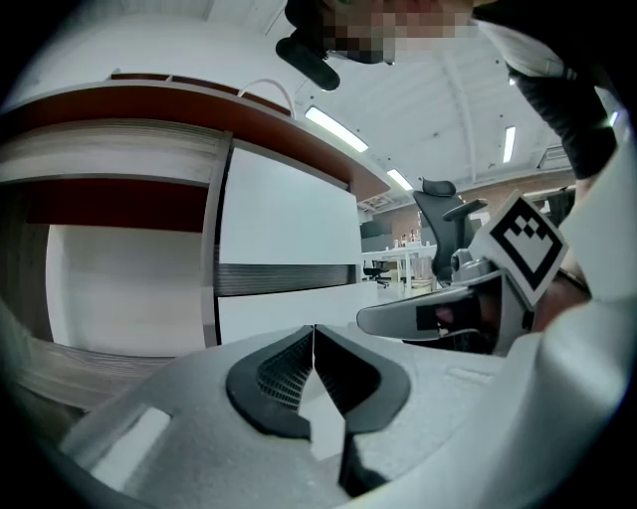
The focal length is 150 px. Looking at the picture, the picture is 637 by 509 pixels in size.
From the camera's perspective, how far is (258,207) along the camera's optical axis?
5.45 inches

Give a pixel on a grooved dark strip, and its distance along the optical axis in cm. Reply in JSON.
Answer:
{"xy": [290, 279], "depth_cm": 18.2}

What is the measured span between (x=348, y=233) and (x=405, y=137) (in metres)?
3.346

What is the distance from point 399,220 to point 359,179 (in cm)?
516.7

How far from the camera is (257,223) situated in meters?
0.137

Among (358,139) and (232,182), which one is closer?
(232,182)

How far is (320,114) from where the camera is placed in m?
1.498

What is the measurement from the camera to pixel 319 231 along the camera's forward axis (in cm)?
18.8

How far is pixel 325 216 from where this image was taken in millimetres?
197

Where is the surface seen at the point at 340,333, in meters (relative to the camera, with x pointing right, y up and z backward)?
(0.016, -0.053, -0.092)

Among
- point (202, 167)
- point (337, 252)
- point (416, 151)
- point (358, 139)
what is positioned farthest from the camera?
point (416, 151)

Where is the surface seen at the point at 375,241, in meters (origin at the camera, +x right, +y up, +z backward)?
(0.963, 0.197, -2.379)

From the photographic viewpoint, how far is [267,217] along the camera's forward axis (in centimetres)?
14.4

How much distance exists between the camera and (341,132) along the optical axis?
1798 mm

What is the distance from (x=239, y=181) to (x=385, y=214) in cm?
566.1

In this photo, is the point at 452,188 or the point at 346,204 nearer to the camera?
the point at 346,204

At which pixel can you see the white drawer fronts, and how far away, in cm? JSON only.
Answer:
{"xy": [290, 224], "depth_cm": 16.0}

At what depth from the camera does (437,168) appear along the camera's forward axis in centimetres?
290.1

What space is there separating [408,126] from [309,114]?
1.814 metres
